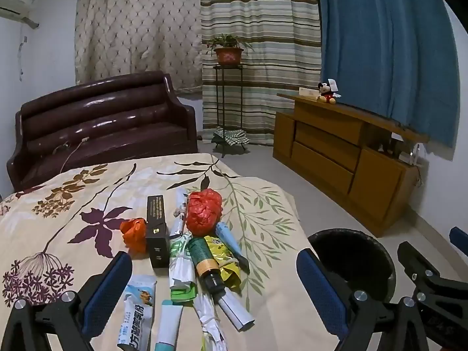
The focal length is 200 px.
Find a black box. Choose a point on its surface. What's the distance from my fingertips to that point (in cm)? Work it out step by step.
Where the fingertips would meet: pixel (213, 249), depth ≈ 13.1 cm
Black box: pixel (157, 236), depth ≈ 21.4 cm
Ahead = object depth − fingertip depth = 21.4 − 13.1 = 8.3 cm
Right of the fingertips ≈ -6.2 cm
Down from the fingertips ≈ 0.8 cm
Straight-line distance = √(ahead² + right² + down²) = √(8.3² + (-6.2)² + 0.8²) = 10.4 cm
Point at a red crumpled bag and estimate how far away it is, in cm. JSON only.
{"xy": [204, 213], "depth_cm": 27.4}
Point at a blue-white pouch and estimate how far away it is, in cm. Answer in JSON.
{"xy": [138, 318], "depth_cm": 15.9}
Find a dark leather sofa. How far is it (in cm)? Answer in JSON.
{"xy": [105, 124], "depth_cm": 176.4}
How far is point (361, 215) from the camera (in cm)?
110.3
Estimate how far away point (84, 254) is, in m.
0.25
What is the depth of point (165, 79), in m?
2.04
